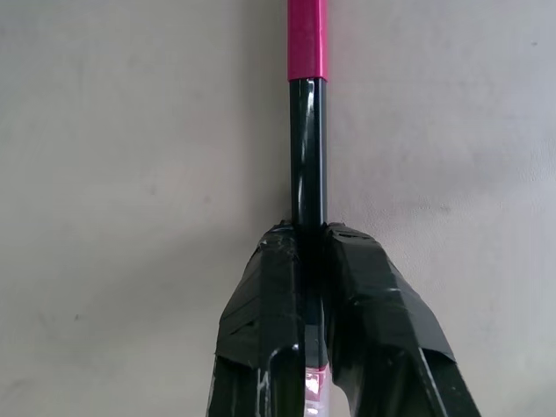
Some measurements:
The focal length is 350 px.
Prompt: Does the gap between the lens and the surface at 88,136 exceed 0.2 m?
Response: No

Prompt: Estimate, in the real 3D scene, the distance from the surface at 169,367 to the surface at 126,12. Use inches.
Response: Roughly 4.1 in.

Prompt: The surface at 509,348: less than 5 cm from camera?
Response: No

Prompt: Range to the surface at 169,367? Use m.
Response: The surface at 169,367 sits about 0.108 m away.

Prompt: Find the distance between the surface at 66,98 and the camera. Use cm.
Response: The surface at 66,98 sits about 9.4 cm away.

